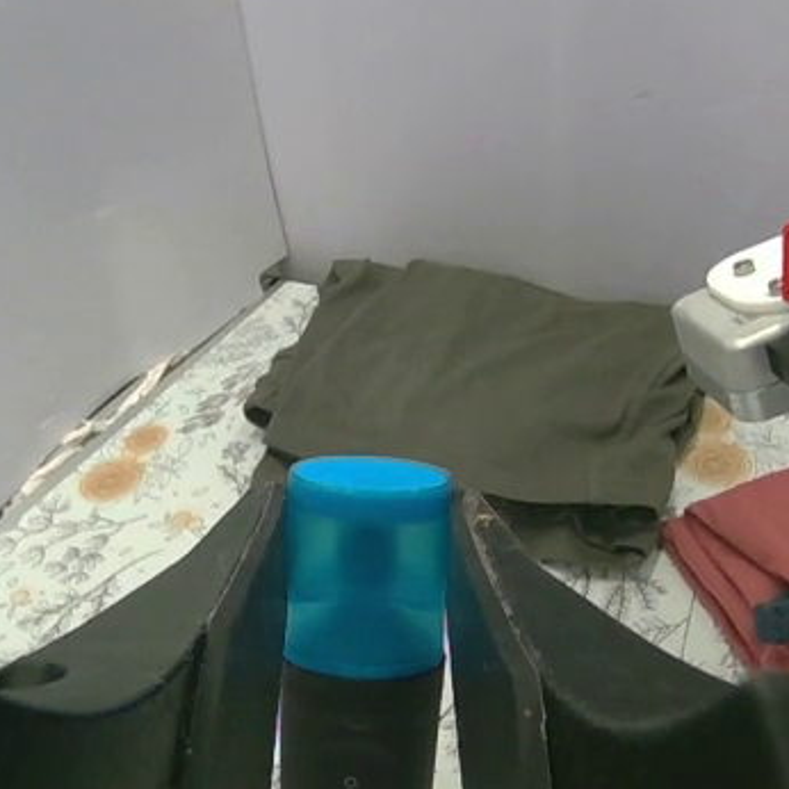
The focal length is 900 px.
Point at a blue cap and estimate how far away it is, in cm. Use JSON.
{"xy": [370, 521], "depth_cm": 13.1}
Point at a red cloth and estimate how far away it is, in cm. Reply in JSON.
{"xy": [774, 537], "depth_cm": 40.8}
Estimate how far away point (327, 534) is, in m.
0.133
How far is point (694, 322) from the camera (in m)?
0.238
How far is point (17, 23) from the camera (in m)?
0.517
